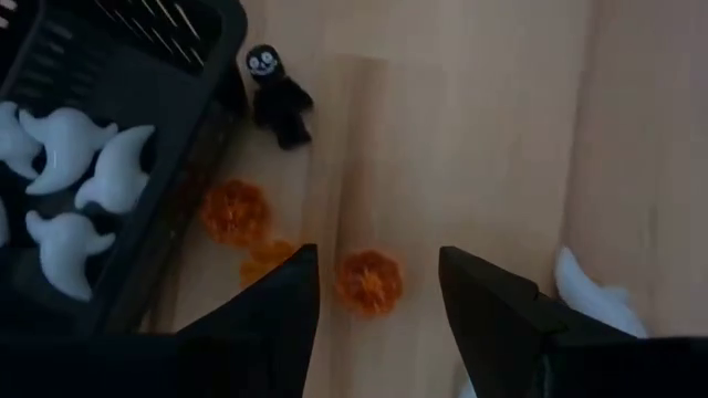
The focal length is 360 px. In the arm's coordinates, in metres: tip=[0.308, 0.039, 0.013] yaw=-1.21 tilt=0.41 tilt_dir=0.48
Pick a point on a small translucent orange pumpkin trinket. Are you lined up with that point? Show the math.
Small translucent orange pumpkin trinket: at (370, 282)
Where the gripper would land: (388, 259)
Offset right in the image ≈ -0.006 m
Offset up in the image ≈ -0.008 m
Image right, in the arm's axes = (cos(yaw), sin(yaw)) = (cos(-1.21), sin(-1.21)) = (0.353, -0.936)
Image up, in the arm's axes = (-sin(yaw), cos(yaw)) = (0.936, 0.353)
Move = offset right × image right + offset up × image up = -0.006 × (0.353, -0.936) + (-0.008) × (0.936, 0.353) = (-0.010, 0.003) m
New position = tip + move = (0.308, 0.039) + (-0.010, 0.003) = (0.298, 0.042) m
Length of the move = √((-0.010)² + 0.003²) = 0.010 m
Lined up (within 0.02 m)? 0.010 < 0.02, so yes
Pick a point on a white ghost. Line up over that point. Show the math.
White ghost: at (64, 236)
Where the gripper would land: (388, 259)
Offset right in the image ≈ -0.107 m
Offset up in the image ≈ 0.009 m
Image right, in the arm's axes = (cos(yaw), sin(yaw)) = (cos(-1.21), sin(-1.21)) = (0.353, -0.936)
Image up, in the arm's axes = (-sin(yaw), cos(yaw)) = (0.936, 0.353)
Move = offset right × image right + offset up × image up = -0.107 × (0.353, -0.936) + 0.009 × (0.936, 0.353) = (-0.029, 0.103) m
New position = tip + move = (0.308, 0.039) + (-0.029, 0.103) = (0.279, 0.142) m
Length of the move = √((-0.029)² + 0.103²) = 0.107 m
Lined up before moving (within 0.02 m)? 0.107 ≥ 0.02, so no
